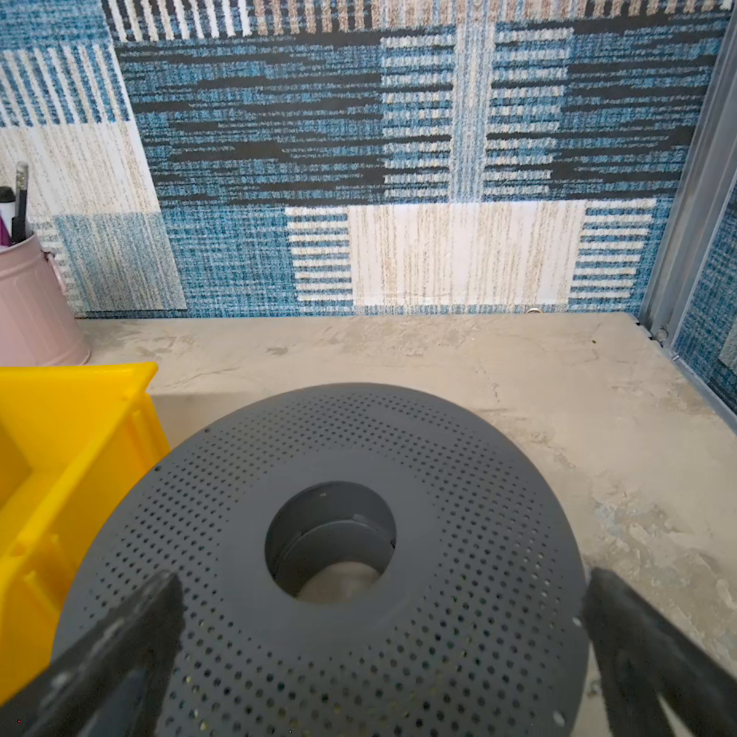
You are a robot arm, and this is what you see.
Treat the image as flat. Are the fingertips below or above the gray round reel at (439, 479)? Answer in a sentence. In the image, the fingertips are below the gray round reel at (439, 479).
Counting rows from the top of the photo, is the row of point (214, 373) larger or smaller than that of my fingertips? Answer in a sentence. The row number is smaller for point (214, 373).
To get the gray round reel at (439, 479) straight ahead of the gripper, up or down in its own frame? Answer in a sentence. Move the gripper down.
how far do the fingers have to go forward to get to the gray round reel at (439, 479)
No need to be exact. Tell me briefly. 96 mm ahead.
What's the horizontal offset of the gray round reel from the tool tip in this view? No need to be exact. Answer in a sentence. That's 29 mm right.
